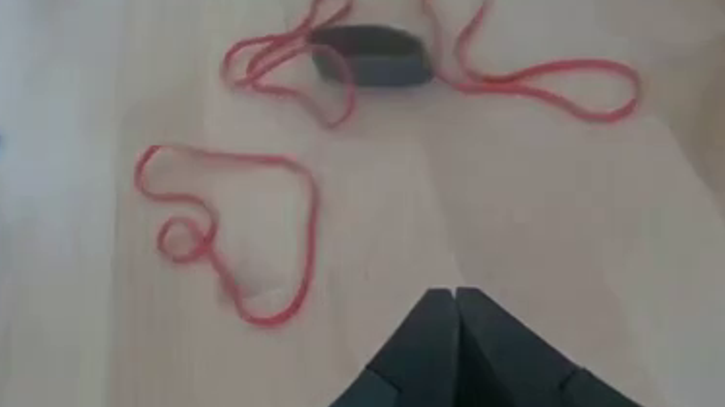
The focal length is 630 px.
Which sits in front relative to the camera, the spot at (660, 394) or the spot at (720, 22)?
spot at (660, 394)
Could you check which is nearer to the camera, the spot at (450, 216) or the spot at (491, 347)?
spot at (491, 347)
For the log: distance between the spot at (720, 22) and the spot at (675, 322)? Give it in mm. A rough figure will do. Digits only.
141
Can you see whether the spot at (675, 322) or the spot at (392, 62) is farther from the camera?
spot at (392, 62)
From where this photo was taken, how far away is the spot at (12, 97)? Give it in mm. A rough figure will do. Digits only.
356
How far are the spot at (450, 216) and the spot at (660, 394) from each other? Give it in mm. A rough figure will do. Digits only.
96
